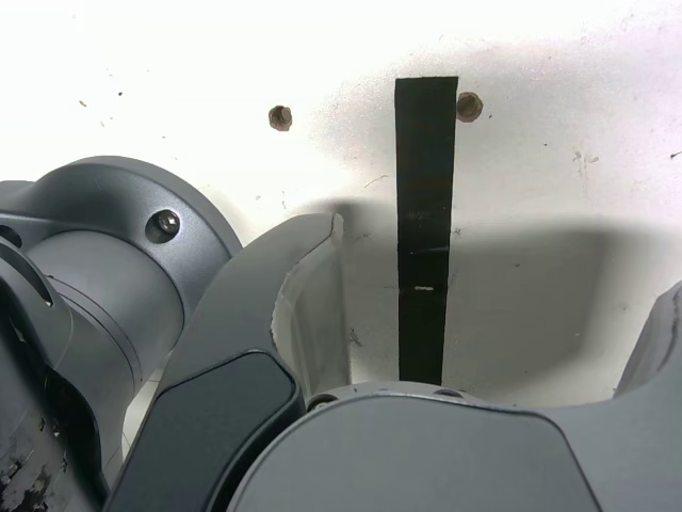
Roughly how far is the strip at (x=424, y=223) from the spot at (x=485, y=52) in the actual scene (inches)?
2.4 in
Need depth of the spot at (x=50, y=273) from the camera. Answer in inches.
5.3 in
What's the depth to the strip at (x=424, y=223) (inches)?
6.3 in
